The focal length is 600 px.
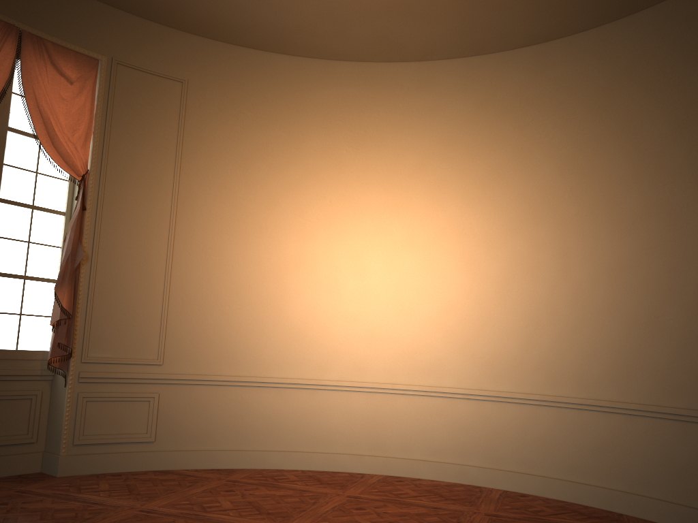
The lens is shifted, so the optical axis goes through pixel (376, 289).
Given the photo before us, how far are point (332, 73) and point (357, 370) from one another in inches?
124

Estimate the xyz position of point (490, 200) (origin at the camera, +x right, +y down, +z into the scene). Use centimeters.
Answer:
(112, -87, 595)

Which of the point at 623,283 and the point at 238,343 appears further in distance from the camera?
the point at 238,343

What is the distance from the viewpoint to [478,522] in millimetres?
4389

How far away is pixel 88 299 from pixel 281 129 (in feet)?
8.33

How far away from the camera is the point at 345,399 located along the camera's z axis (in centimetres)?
607

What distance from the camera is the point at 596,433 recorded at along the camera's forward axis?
5.13 metres

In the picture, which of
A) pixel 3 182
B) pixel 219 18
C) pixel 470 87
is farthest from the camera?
pixel 470 87

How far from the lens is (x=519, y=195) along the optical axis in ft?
19.1

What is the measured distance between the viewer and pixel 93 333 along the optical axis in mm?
5386

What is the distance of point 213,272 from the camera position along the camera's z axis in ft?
19.6

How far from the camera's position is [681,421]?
462 centimetres

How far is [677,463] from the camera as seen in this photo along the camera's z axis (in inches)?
181

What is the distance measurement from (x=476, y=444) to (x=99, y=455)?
3.41 meters

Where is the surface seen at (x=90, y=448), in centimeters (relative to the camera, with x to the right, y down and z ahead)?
(-252, 140, 532)

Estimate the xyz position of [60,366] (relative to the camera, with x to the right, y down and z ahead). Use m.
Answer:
(-2.77, 0.68, 5.28)

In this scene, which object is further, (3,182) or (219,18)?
(219,18)

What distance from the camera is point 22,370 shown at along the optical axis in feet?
16.9

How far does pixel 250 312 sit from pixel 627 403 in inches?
140

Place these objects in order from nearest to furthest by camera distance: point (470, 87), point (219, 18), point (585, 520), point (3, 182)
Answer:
point (585, 520), point (3, 182), point (219, 18), point (470, 87)

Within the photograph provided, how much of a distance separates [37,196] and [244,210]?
5.99ft

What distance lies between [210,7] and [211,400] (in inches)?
145

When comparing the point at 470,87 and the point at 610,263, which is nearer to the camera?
the point at 610,263
